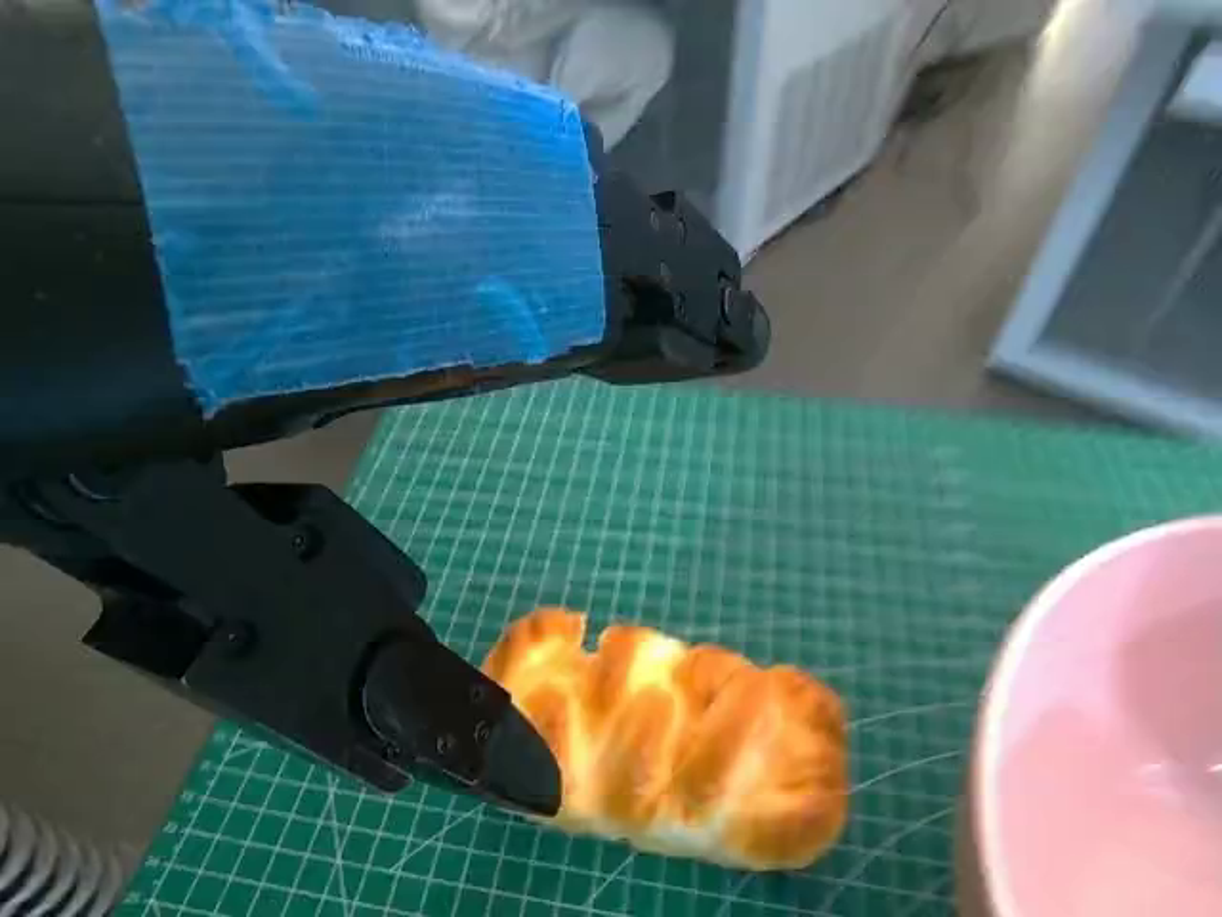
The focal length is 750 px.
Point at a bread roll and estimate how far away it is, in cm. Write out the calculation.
Position in the image: (697, 753)
Endpoints: (638, 846), (688, 646)
Apparent size = √((688 - 638)² + (846 - 646)²) = 206 px
True size ≈ 5.4 cm
Distance from the camera = focal length × true size / apparent size = 750 × 5.4 / 206 = 19.7 cm
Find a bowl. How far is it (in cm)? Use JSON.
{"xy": [1058, 759], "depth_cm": 19.9}
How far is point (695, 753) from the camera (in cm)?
19.1
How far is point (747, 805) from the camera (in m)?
0.184
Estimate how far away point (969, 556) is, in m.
0.295
